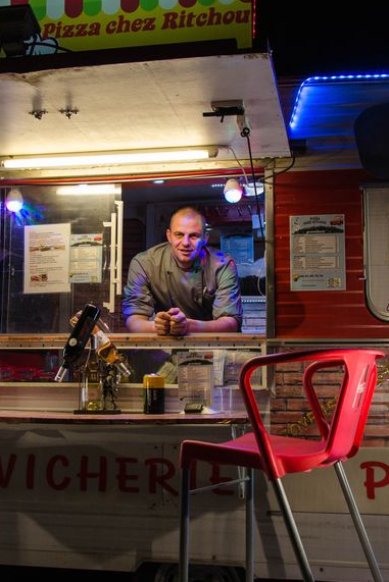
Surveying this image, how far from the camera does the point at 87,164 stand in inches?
194

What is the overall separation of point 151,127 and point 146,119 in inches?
6.1

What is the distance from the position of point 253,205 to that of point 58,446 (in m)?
3.02

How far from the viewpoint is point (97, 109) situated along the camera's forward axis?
3.98 metres

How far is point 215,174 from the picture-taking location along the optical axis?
4.89 m

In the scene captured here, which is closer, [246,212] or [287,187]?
[287,187]

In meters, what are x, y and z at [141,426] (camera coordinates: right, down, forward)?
(-0.32, 0.83, 4.12)

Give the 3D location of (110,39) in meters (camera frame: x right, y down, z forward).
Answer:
(-0.50, -1.50, 4.02)

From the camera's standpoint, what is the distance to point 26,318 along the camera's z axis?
17.2 feet

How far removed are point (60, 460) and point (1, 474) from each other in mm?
400

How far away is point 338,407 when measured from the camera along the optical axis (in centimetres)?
251

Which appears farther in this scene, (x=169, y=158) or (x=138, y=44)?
(x=169, y=158)

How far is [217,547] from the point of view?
393 cm

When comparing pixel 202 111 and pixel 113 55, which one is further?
pixel 202 111

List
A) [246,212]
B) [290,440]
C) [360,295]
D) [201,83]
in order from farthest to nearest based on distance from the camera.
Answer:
[246,212] > [360,295] > [201,83] > [290,440]

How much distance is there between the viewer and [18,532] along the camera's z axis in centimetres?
417

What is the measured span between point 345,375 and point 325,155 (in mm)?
2401

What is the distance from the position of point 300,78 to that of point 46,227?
227cm

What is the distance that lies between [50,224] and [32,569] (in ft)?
9.18

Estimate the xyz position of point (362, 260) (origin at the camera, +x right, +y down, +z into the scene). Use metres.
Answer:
(1.11, -0.20, 4.45)

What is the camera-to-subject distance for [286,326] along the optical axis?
14.6ft

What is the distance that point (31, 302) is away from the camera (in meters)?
5.26

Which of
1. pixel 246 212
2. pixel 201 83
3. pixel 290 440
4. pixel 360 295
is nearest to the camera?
pixel 290 440
